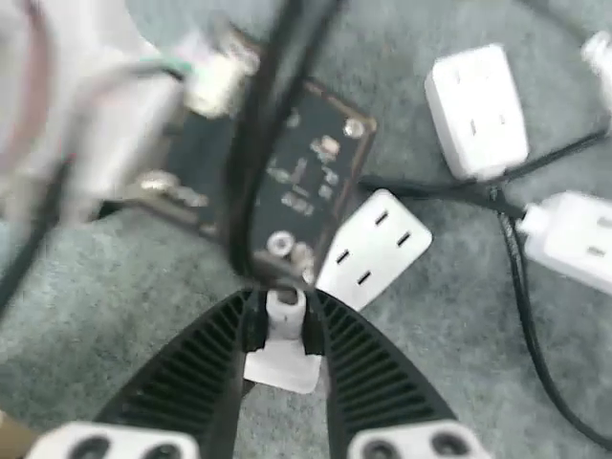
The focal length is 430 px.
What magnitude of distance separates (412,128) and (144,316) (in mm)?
148

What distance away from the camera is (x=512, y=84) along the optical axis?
0.175m

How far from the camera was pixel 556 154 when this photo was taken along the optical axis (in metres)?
0.190

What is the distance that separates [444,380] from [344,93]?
13.5 cm

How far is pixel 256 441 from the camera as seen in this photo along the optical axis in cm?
18.9

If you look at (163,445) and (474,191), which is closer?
(163,445)

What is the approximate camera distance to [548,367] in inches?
7.25

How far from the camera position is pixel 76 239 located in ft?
0.657

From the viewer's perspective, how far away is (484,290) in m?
0.188

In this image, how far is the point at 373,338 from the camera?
105 millimetres

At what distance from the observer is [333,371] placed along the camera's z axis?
3.79 inches

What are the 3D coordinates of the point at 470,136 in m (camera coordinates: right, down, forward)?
(0.063, -0.038, 0.175)

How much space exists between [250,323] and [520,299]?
129mm

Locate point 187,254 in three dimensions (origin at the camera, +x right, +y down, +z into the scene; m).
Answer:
(-0.058, 0.011, 0.197)

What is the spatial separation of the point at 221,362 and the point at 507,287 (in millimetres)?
139

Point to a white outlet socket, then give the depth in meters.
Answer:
(373, 251), 0.170 meters

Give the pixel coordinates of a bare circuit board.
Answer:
[306, 172]

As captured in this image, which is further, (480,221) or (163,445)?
(480,221)

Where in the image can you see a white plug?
[284, 357]
